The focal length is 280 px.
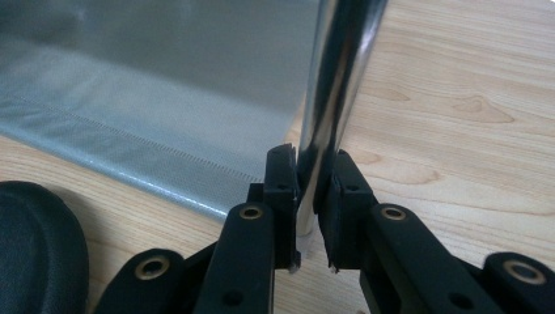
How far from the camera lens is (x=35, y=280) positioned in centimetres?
10.9

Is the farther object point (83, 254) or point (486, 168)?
point (486, 168)

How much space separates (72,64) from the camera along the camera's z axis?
0.209 m

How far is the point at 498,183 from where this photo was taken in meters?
0.160

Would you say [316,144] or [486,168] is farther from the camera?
[486,168]

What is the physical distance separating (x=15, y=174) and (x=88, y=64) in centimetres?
9.3

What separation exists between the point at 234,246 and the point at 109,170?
129 millimetres

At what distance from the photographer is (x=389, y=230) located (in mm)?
66

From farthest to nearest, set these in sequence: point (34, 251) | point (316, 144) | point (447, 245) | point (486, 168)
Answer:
point (486, 168) > point (447, 245) > point (34, 251) > point (316, 144)

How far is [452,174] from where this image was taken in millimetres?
162

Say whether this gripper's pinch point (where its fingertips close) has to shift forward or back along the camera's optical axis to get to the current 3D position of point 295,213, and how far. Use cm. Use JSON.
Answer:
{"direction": "back", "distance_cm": 3.4}

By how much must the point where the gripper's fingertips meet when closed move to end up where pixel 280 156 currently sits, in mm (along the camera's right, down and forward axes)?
(-8, -9, -15)

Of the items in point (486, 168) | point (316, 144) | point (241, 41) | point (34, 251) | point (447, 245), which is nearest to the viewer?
point (316, 144)

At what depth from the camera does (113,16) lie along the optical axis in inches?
9.65

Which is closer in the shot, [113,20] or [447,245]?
[447,245]

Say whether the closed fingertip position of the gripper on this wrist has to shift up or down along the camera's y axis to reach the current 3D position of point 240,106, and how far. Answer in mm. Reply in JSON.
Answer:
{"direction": "up", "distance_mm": 42}

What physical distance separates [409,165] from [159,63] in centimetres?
18.7

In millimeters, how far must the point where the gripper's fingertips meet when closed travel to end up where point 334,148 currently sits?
38

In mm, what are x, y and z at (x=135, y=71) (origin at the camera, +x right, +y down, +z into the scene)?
(-103, -63, 206)

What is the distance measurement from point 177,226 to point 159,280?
94 mm

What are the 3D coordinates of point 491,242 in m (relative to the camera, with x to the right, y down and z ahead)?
(0.108, 0.043, 0.141)

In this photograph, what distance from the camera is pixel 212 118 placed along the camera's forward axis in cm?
18.1

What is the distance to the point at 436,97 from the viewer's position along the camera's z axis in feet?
0.647

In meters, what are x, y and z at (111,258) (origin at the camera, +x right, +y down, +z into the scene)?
(-0.078, 0.048, 0.134)

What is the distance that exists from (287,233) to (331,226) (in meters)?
0.013

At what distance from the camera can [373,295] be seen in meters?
0.068

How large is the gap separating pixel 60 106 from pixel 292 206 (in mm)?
187
